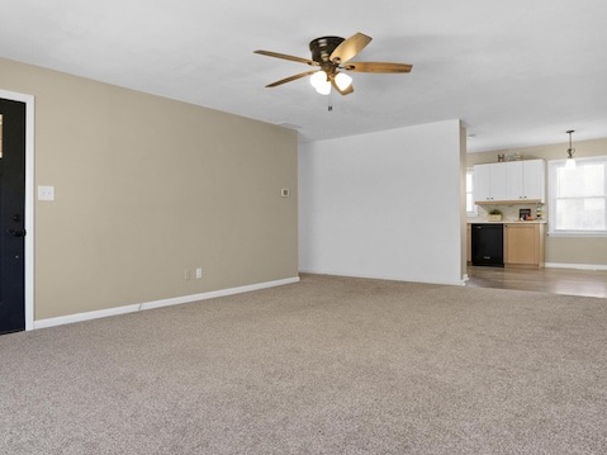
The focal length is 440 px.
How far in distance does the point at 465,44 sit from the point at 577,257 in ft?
20.9

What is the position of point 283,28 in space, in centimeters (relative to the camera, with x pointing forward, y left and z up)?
(332, 16, 149)

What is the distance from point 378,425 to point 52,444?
144 centimetres

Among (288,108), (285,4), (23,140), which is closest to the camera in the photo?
(285,4)

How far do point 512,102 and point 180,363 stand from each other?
16.1 feet

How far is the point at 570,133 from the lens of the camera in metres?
7.47

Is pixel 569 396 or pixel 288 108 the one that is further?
pixel 288 108

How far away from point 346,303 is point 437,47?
2.80 metres

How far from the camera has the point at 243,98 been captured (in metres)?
5.16

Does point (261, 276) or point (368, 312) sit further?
point (261, 276)

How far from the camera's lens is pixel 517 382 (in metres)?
2.57

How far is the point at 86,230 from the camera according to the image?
434 centimetres

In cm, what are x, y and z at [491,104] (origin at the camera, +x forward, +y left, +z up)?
(558, -234, 153)

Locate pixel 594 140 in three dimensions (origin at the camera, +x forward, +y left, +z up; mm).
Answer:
(8105, -5252, 1574)

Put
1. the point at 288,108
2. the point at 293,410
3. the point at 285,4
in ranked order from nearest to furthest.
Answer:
the point at 293,410, the point at 285,4, the point at 288,108

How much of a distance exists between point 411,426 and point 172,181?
158 inches

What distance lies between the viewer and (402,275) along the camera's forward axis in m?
6.99

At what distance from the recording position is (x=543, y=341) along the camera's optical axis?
3.42 metres

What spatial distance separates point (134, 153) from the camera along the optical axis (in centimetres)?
476

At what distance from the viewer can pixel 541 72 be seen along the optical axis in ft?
14.5

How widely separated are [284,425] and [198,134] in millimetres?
4177

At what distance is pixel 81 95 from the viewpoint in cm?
432

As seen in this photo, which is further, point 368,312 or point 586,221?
point 586,221
